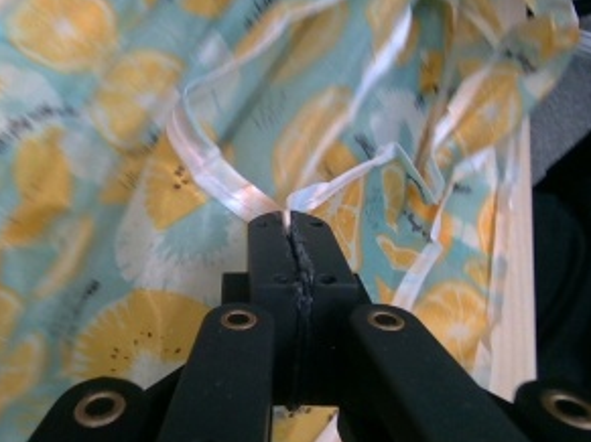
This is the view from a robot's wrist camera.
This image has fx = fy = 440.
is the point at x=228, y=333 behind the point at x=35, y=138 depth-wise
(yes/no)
no
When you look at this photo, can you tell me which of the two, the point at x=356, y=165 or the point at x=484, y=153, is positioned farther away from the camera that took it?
the point at x=484, y=153
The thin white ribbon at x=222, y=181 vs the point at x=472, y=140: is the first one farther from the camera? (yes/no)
no
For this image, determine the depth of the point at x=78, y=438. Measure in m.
0.049 m
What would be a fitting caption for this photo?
A black gripper pinches a white strip on fruit-patterned fabric.
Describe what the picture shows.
A black robotic gripper with brass-coloured rings at its joints holds a thin white strip above a crumpled light blue-green cloth printed with yellow fruit slices, with a pale wooden edge visible on the right.
